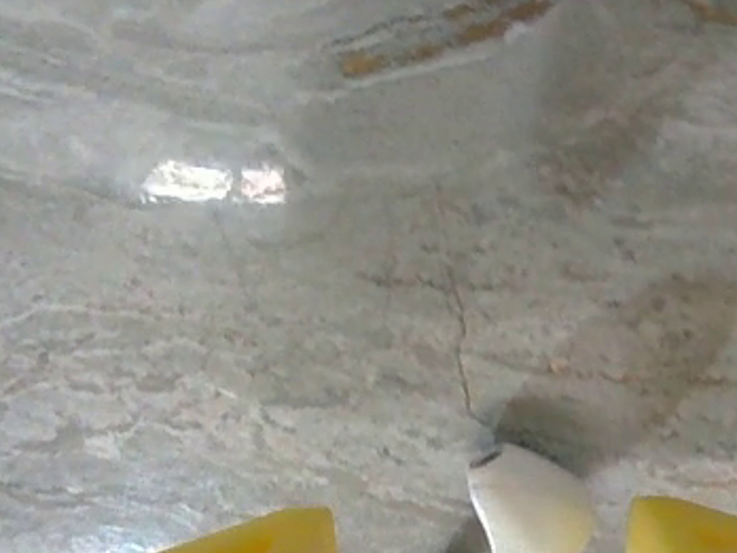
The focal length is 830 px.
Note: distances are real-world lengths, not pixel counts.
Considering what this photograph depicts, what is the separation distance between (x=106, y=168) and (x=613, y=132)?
5.5 cm

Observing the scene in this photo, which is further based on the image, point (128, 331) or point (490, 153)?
point (128, 331)

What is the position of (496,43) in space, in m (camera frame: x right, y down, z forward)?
(0.012, -0.022, 0.077)

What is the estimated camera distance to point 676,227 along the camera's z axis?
0.084m

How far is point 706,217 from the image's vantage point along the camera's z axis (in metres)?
0.082

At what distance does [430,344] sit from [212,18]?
4.4 centimetres

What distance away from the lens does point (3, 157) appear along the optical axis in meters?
0.098

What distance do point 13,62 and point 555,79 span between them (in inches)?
2.23

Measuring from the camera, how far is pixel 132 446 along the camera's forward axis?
120 mm

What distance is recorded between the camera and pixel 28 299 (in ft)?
0.358

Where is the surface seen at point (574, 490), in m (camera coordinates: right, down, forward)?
(0.026, 0.027, 0.103)

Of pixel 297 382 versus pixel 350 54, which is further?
pixel 297 382

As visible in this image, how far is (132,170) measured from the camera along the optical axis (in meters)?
0.095

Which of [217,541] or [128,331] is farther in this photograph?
[128,331]

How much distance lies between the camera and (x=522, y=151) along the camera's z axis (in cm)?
8.3

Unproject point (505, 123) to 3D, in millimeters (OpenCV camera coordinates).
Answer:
(14, -15, 82)

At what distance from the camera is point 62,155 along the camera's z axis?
96 mm

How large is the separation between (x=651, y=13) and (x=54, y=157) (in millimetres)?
66

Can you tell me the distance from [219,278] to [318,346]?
14mm

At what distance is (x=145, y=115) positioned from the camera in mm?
91

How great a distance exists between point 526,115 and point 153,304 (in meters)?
0.052
